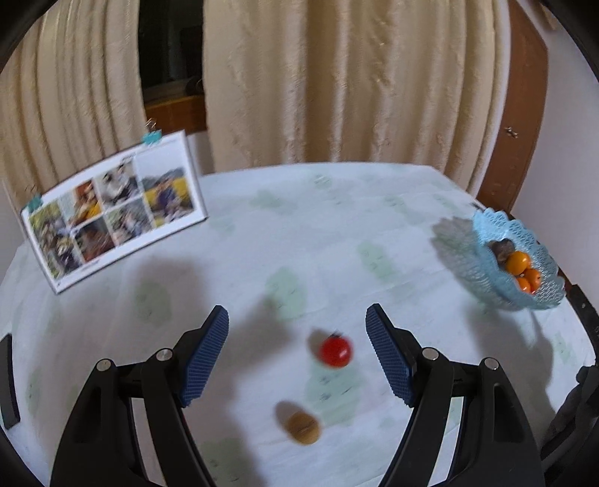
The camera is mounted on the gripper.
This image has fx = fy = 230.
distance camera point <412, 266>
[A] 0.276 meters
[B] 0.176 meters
A

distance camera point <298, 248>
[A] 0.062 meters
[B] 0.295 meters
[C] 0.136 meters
B

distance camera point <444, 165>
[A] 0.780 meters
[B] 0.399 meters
A

